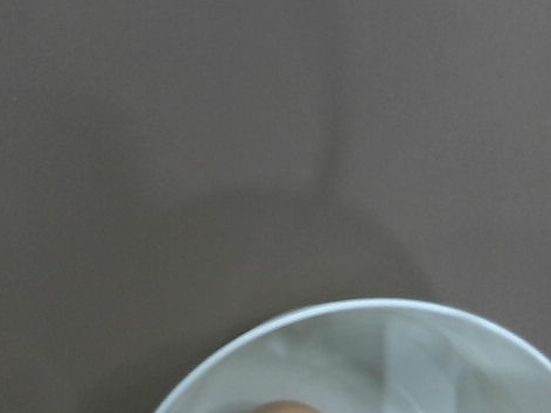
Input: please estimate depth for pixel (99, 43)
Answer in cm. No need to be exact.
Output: 15 cm
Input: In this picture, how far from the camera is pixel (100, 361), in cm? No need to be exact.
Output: 16 cm
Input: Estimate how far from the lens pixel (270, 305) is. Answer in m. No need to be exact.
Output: 0.16 m
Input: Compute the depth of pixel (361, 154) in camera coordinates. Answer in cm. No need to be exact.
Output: 16 cm
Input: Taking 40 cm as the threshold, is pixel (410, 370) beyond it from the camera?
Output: no
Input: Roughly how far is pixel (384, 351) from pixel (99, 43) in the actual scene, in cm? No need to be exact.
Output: 12 cm
